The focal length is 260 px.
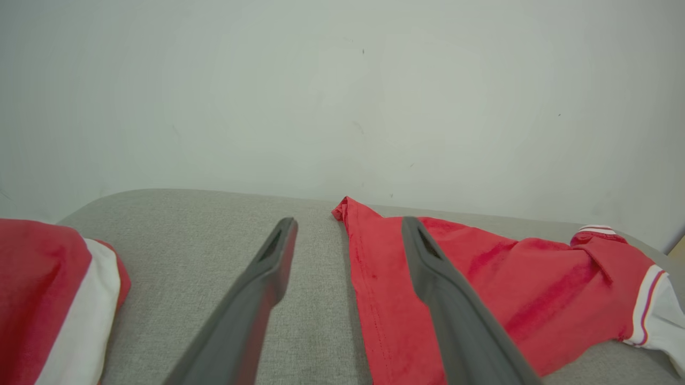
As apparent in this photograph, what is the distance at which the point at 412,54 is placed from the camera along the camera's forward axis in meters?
0.568

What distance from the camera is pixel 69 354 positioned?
13.6cm

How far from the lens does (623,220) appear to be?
923 mm

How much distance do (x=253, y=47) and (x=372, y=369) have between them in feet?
1.852

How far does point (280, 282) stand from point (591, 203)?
1.161 metres

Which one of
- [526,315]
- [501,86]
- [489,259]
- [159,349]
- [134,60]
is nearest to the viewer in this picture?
[159,349]

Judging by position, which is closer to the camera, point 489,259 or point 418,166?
point 489,259

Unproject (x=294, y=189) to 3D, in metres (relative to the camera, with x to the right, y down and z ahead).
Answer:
(-0.121, 0.009, 0.668)

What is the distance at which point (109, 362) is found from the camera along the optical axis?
0.162 meters

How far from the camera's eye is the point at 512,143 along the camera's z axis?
0.703m

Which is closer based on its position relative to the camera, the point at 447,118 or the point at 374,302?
the point at 374,302

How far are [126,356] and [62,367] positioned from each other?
1.61 inches

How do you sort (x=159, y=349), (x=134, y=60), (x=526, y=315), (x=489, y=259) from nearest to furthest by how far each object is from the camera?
1. (x=159, y=349)
2. (x=526, y=315)
3. (x=489, y=259)
4. (x=134, y=60)

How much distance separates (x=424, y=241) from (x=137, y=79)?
652mm

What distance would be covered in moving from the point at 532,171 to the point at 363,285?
30.10 inches

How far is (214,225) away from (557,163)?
35.92 inches

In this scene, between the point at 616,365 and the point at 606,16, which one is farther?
the point at 606,16

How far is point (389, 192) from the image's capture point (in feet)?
2.353

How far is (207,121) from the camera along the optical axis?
1.854ft

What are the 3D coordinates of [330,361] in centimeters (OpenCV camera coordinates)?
(-0.9, 12.7, 18.6)

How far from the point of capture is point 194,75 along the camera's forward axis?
0.523 meters

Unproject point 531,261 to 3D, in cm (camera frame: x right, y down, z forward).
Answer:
(19.9, 8.0, 27.0)

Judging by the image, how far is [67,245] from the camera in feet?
0.549
